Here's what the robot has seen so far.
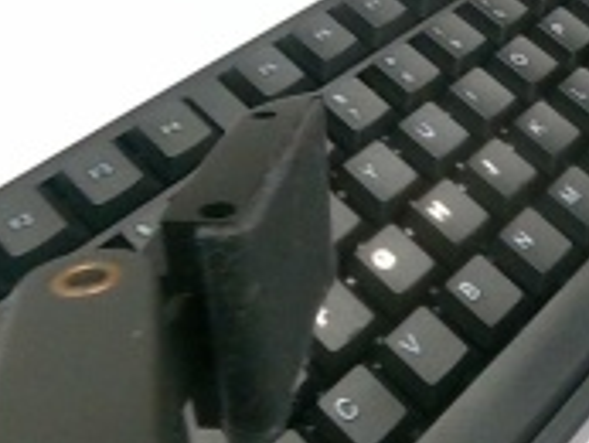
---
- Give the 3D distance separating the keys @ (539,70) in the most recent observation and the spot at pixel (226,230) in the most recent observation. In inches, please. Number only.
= 5.5
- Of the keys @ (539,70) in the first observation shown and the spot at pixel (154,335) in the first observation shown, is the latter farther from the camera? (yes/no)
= no
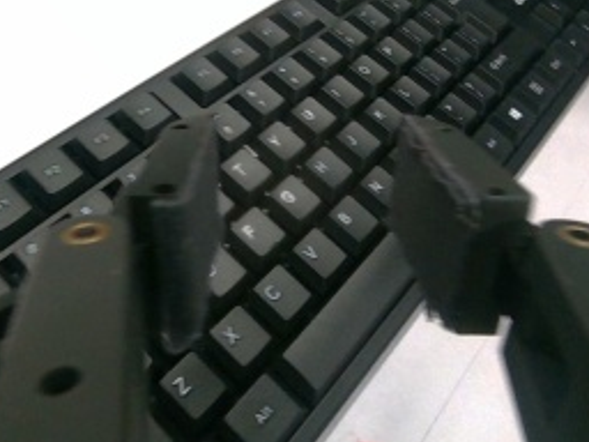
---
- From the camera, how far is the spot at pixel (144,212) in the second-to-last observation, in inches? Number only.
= 6.9
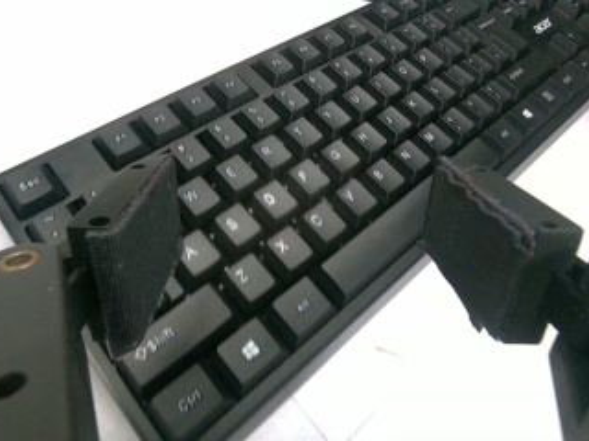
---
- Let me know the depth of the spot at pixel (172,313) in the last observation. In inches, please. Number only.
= 5.1
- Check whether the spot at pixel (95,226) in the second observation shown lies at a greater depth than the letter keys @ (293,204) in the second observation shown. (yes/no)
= no
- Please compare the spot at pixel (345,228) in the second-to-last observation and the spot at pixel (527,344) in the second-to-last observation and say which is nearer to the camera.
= spot at pixel (527,344) in the second-to-last observation
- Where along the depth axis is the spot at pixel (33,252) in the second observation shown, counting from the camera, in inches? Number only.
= 5.6
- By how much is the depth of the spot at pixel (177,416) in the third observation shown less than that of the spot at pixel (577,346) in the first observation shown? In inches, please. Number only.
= 1.5
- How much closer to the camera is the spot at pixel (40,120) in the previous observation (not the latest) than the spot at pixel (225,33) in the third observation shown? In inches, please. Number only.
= 1.9
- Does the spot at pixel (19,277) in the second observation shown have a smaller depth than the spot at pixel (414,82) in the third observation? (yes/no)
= yes
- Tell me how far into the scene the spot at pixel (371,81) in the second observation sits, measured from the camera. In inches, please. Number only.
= 8.1
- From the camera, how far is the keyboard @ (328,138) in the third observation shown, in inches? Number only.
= 7.2
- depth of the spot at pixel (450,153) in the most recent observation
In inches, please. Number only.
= 7.6
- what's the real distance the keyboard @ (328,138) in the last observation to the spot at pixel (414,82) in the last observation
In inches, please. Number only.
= 2.5
